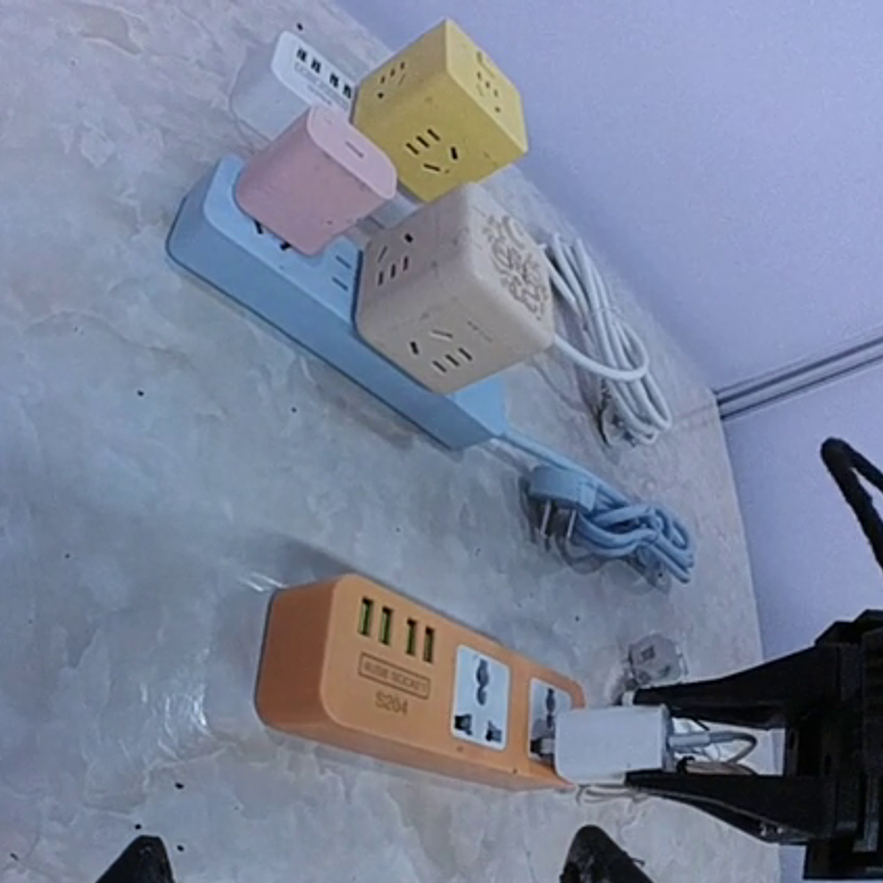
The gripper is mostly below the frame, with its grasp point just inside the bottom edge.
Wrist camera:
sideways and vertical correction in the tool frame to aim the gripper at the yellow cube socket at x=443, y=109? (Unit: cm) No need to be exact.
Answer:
right 4cm, then up 11cm
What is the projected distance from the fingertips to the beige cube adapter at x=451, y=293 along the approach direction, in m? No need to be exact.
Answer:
0.19m
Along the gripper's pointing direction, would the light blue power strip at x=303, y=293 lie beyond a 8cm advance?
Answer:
yes
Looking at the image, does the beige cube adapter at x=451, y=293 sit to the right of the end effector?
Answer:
yes
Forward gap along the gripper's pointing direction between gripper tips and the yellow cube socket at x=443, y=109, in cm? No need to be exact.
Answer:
28cm
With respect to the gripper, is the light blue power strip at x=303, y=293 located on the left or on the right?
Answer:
left
